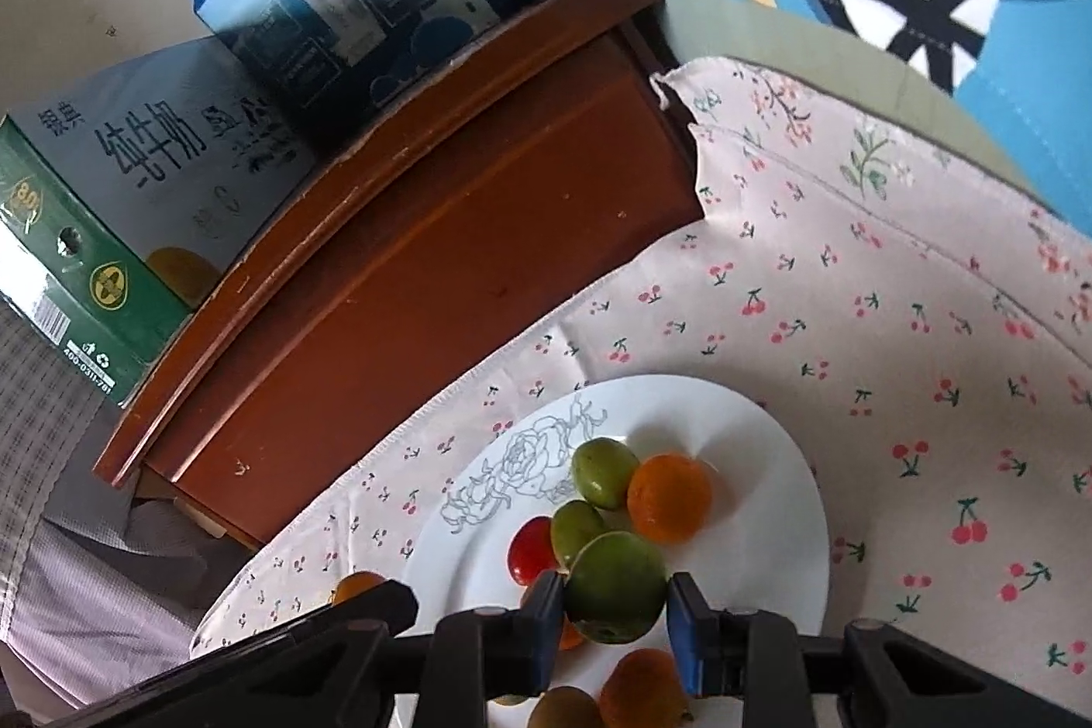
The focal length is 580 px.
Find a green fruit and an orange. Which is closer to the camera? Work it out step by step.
Green fruit: pixel (604, 465), depth: about 23.4 cm
Orange: pixel (669, 490), depth: about 20.6 cm
Comparison: 20.6 < 23.4
Closer to the camera: orange
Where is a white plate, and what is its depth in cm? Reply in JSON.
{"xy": [764, 546], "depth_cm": 19.7}
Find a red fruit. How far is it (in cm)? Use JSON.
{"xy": [532, 553], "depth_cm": 23.8}
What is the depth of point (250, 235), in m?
0.344
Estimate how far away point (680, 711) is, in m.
0.167
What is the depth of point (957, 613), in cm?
15.3
